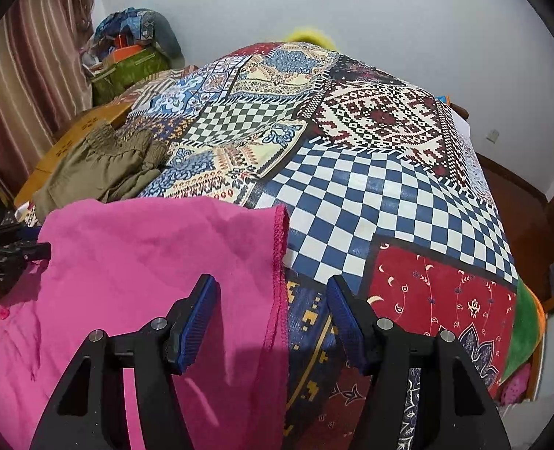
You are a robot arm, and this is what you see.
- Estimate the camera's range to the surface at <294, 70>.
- Approx. 36 cm
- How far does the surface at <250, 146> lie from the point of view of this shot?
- Approx. 20 cm
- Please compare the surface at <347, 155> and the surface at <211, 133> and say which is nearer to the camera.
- The surface at <347, 155>
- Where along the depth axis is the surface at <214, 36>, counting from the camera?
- Approx. 100 cm
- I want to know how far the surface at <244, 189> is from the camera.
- Approx. 16 cm
